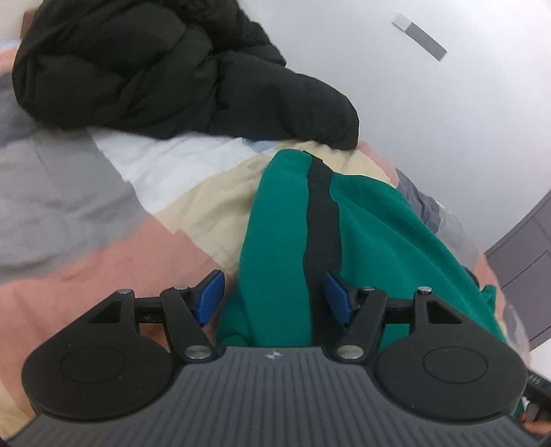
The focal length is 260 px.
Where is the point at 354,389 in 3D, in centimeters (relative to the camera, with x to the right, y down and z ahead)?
(1.8, 3.8, 4.8)

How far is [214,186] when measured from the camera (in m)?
0.26

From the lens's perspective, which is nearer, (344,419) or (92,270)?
(344,419)

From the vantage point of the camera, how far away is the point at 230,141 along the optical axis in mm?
341

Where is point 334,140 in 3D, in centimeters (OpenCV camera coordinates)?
(11.8, -16.7, 49.8)

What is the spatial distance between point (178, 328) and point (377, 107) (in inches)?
66.92

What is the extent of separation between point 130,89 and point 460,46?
1.80 metres

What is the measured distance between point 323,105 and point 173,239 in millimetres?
393

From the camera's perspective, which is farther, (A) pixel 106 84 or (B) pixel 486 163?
(B) pixel 486 163

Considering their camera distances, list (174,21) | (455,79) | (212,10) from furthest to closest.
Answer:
(455,79) > (212,10) > (174,21)

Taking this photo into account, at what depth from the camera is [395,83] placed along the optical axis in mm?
1307

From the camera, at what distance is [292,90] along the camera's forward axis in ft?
1.28

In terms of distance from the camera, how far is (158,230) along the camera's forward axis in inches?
7.75

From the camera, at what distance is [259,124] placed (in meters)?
0.37

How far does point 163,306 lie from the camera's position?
0.278ft

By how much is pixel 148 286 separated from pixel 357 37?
5.523ft

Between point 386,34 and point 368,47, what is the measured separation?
0.15m

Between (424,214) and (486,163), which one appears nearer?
(424,214)

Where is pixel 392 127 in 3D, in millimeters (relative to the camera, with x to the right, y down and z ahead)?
(750, -615, 1469)

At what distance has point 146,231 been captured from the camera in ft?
0.63

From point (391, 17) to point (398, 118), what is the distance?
68.2 centimetres

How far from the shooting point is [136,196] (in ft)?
0.69

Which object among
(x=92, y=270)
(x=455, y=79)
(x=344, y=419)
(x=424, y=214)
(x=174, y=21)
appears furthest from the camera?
(x=455, y=79)
